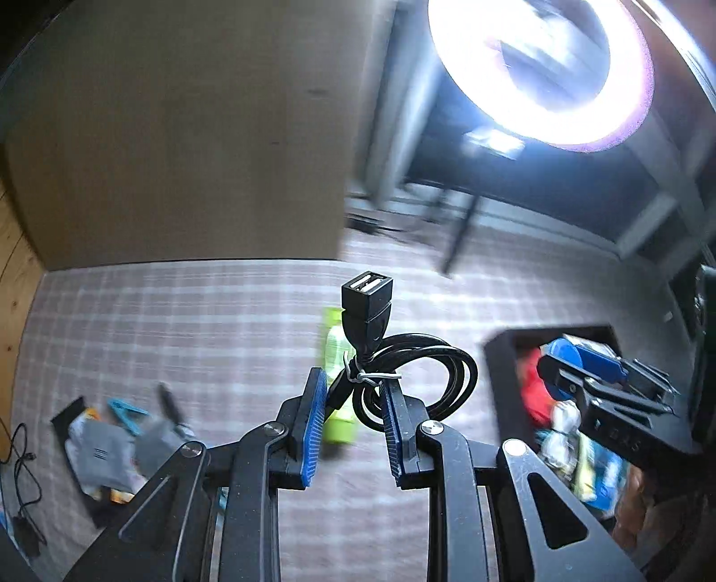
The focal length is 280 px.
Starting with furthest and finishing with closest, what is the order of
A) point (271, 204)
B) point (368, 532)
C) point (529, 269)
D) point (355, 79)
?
point (529, 269) → point (271, 204) → point (355, 79) → point (368, 532)

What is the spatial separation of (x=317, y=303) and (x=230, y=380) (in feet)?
0.316

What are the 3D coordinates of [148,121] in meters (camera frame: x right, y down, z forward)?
(-0.193, -0.171, 0.164)

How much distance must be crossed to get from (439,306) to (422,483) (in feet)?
0.687

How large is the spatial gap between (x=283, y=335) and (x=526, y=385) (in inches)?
9.00

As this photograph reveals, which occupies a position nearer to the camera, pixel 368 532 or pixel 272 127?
pixel 368 532

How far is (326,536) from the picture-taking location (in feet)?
0.460

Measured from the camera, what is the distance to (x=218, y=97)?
6.60 inches

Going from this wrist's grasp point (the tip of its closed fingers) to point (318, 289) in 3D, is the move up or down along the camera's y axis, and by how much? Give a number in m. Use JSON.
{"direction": "up", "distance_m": 0.045}

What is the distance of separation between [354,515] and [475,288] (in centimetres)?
24.4

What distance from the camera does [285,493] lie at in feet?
0.503

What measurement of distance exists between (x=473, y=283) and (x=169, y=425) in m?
0.316

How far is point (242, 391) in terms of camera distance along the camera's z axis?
0.186 m

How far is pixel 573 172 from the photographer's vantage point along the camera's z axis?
0.327 m

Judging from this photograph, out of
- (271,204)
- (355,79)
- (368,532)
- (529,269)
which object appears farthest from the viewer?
(529,269)

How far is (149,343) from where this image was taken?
0.615ft

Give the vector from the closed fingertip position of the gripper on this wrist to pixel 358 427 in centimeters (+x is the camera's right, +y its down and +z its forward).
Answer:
(0.5, 5.8, 5.7)

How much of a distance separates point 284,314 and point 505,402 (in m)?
0.214

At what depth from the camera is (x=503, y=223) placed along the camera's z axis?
13.93 inches

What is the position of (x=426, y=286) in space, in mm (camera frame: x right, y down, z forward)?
(73, -14, 264)

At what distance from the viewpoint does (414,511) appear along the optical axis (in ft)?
0.518

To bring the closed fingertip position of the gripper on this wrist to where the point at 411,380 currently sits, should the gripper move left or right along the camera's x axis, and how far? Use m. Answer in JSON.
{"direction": "right", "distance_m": 0.048}

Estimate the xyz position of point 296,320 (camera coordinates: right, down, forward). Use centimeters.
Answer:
(-4.6, 1.6, 22.3)

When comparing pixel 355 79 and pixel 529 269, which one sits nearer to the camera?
pixel 355 79

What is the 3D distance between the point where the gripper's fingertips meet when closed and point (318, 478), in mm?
98

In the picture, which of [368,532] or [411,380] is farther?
[411,380]

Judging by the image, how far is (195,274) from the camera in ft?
0.749
